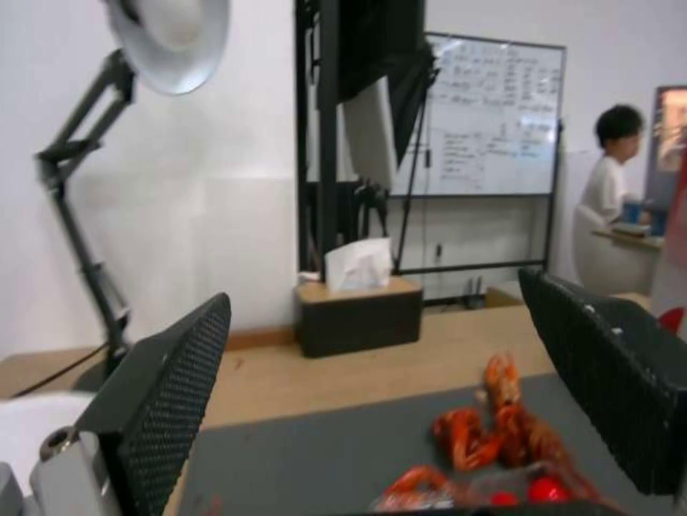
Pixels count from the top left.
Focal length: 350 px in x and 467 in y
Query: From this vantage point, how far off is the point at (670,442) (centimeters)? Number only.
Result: 6.8
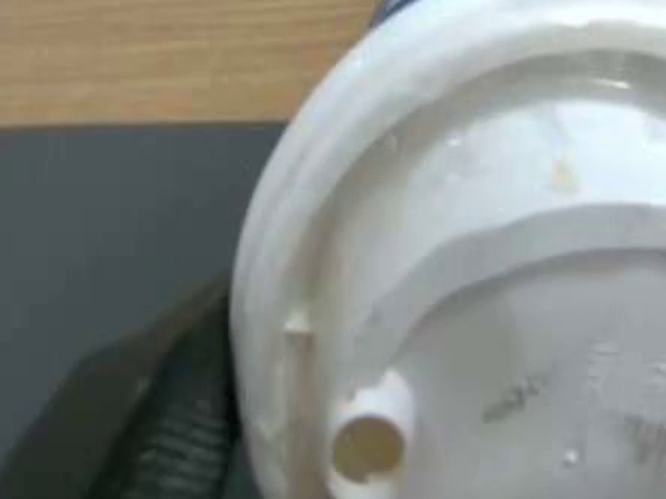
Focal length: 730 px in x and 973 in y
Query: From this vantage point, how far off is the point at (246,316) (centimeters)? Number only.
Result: 10.6
